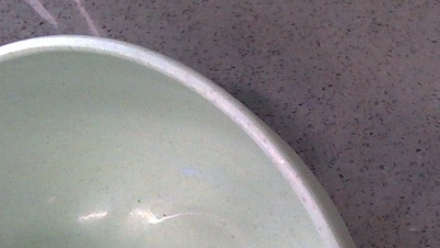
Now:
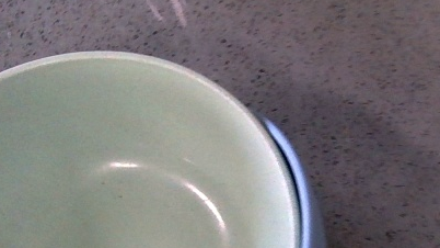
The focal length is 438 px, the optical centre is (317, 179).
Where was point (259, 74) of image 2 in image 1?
hidden
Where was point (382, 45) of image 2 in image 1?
[242, 21]
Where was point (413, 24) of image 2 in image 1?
[267, 2]
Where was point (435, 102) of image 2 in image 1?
[287, 64]
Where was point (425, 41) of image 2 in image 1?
[278, 15]
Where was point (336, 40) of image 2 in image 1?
[202, 19]
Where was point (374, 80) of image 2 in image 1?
[236, 50]
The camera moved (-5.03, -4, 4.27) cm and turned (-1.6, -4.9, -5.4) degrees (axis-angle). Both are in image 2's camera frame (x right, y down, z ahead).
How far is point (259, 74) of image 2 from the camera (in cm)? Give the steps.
In image 1: hidden, so can't triangulate
Estimated depth ~ 23.7 cm
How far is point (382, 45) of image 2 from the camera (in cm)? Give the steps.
In image 1: (242, 21)
Lens distortion: small
With the camera's turn undone = (242, 21) rotated by (1.6, 4.9, 5.4) degrees = (295, 4)
Disparity in x = 295 - 382 = -87 px
Pixels from centre = 295 - 317 = -22 px
Depth = (focal length * move right - pixels from centre * move ahead) / disparity = (438 * (-5.03) - (-22) * 4.27) / (-87) = (-2203.14 - (-93.94)) / (-87) = -2109.2 / (-87) = 24.2 cm
